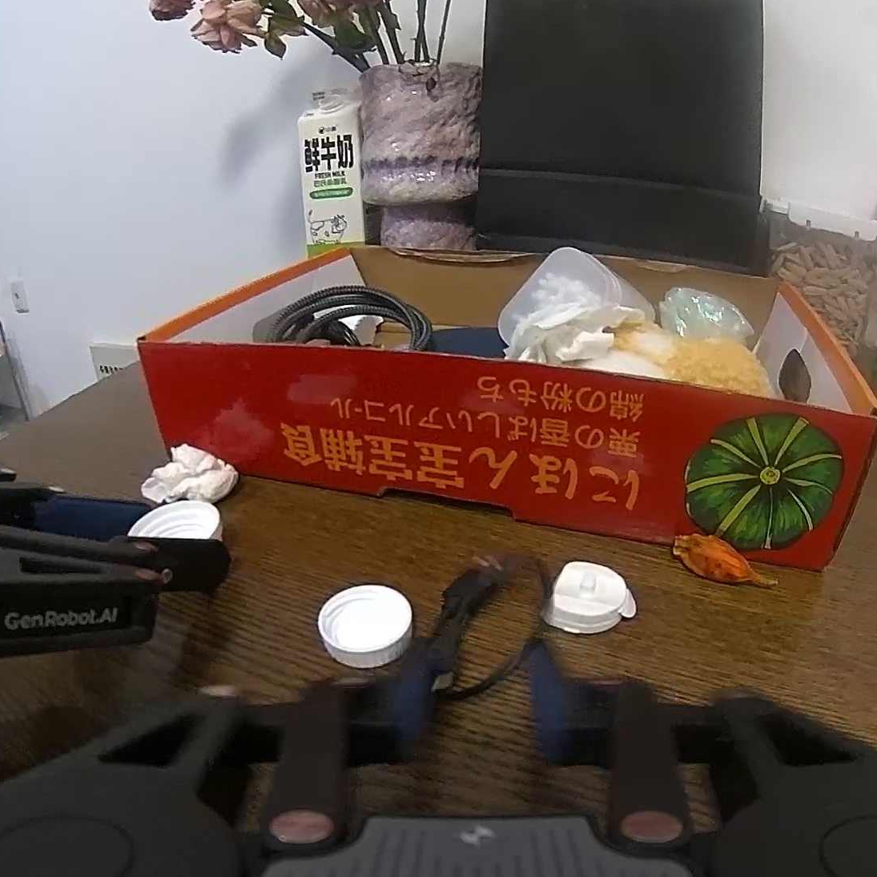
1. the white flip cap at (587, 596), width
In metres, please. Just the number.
0.030
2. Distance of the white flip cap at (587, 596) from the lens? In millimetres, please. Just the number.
194
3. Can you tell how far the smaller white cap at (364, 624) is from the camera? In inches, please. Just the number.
7.3
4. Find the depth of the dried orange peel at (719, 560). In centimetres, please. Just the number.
20.7
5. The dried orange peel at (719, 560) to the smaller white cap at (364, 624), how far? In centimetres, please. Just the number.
12.8
